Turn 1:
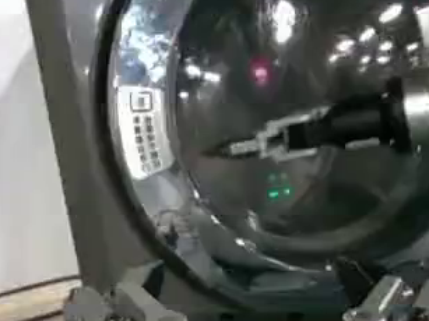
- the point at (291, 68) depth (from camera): 584 mm
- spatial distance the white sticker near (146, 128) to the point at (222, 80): 117 mm
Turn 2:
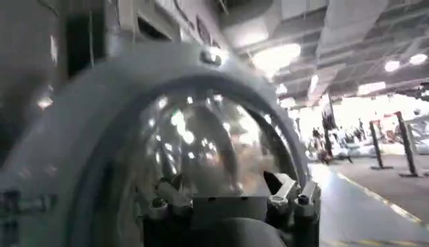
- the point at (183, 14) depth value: 3224 mm
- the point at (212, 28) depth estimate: 4722 mm
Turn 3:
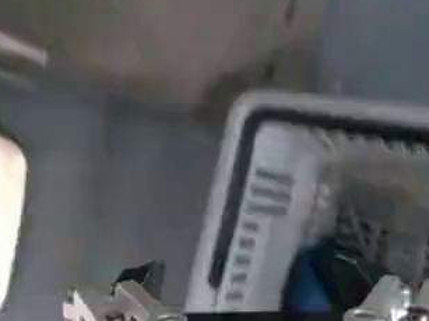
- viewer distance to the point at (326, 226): 465 mm
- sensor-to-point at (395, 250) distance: 444 mm
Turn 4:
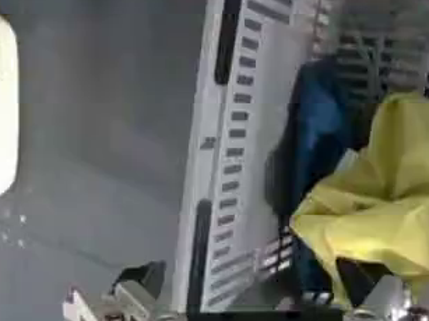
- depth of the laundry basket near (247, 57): 360 mm
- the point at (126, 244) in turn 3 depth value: 614 mm
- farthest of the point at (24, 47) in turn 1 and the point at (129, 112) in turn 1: The point at (24, 47) in turn 1
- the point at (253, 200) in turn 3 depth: 360 mm
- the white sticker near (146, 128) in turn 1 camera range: 553 mm
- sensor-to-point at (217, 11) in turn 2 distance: 5509 mm
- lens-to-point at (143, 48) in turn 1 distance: 546 mm
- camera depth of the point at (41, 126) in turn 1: 1326 mm
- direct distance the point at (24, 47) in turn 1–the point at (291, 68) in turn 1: 986 mm
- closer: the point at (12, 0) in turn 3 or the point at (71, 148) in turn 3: The point at (12, 0) in turn 3
